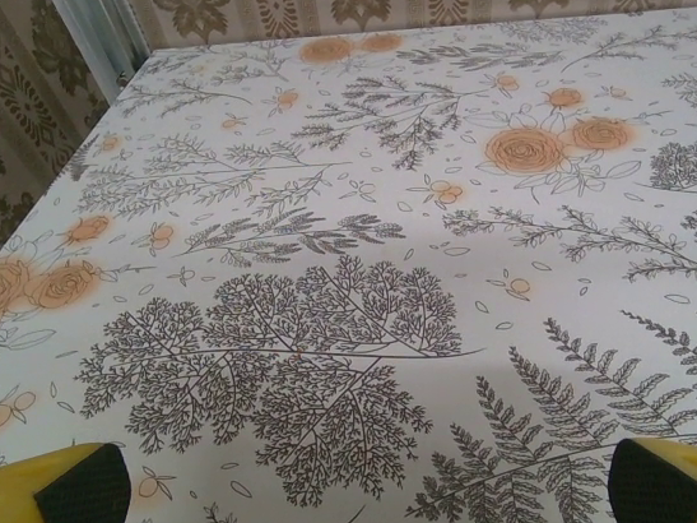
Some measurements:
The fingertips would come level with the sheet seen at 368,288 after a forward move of 0.122 meters.
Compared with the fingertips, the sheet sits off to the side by 0.003 meters to the right.
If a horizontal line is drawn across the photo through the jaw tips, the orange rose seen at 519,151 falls above it.
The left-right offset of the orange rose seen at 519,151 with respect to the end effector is 0.083 meters to the right.
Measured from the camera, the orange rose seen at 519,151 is 0.261 meters away.
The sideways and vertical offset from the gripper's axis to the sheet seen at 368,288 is 0.003 meters to the right and 0.024 meters down.
